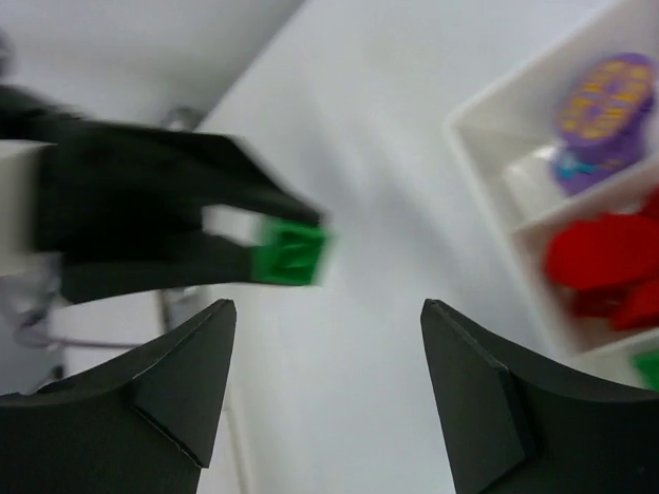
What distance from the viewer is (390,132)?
45.0 centimetres

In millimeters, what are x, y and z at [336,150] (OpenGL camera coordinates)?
(8, 116, -500)

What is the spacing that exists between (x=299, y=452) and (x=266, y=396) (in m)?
0.08

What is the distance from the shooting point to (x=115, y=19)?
2.080ft

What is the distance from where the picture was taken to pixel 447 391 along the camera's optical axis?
0.12m

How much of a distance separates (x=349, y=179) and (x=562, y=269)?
0.879 ft

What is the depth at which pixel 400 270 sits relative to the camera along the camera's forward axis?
40.6cm

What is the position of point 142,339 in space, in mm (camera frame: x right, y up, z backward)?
(-319, -157, -706)

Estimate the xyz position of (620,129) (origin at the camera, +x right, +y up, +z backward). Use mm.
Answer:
(176, 71, -246)

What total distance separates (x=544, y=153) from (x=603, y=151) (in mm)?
77

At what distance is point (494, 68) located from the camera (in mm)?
382

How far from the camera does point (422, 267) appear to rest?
0.39 m

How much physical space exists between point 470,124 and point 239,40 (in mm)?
555

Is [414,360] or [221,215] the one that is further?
[221,215]

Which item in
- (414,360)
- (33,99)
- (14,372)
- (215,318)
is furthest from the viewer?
(14,372)

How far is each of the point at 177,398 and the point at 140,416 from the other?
0.02 metres

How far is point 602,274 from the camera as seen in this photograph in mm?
242

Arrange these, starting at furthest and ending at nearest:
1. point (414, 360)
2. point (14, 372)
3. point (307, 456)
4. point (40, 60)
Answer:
point (14, 372) → point (40, 60) → point (307, 456) → point (414, 360)

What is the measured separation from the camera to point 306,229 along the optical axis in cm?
21.5

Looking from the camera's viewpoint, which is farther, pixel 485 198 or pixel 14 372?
pixel 14 372

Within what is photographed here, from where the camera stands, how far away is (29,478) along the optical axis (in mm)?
53

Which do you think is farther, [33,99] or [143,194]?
[33,99]

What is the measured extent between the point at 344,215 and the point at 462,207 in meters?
0.14
